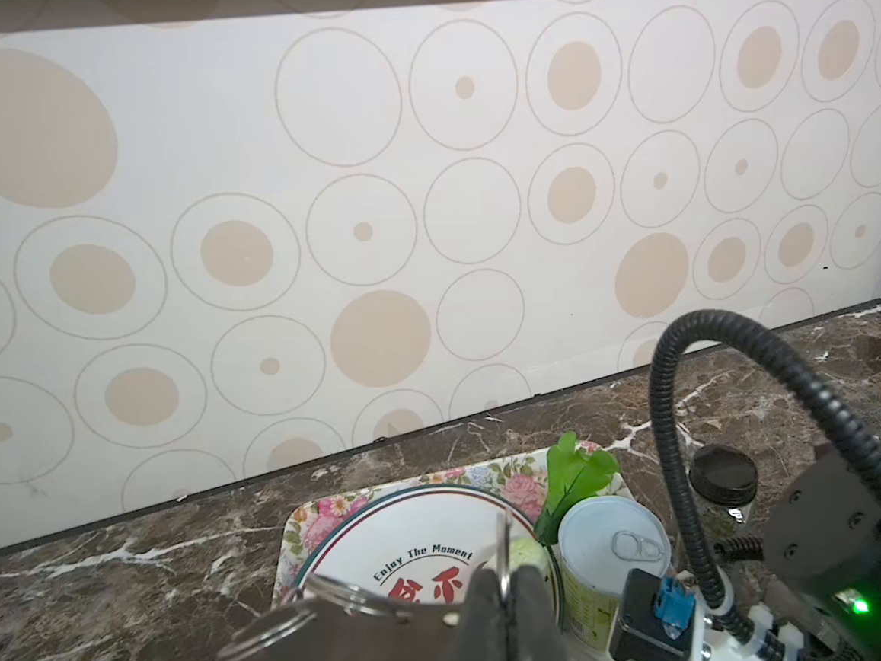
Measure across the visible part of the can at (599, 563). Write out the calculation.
Real size ≈ 8.4 cm
Endpoints: (566, 607), (643, 506)
Size in pixels = sqrt((643 - 566)^2 + (607 - 506)^2) = 127 px
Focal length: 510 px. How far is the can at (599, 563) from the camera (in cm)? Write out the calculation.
Distance from the camera = focal length * real size / size in pixels = 510 * 8.4 / 127 = 33.7 cm
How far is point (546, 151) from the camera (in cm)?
52.4
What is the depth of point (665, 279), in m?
0.64
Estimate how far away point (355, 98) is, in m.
0.44
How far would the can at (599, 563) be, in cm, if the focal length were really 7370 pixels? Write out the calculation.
Distance from the camera = focal length * real size / size in pixels = 7370 * 8.4 / 127 = 487.5 cm
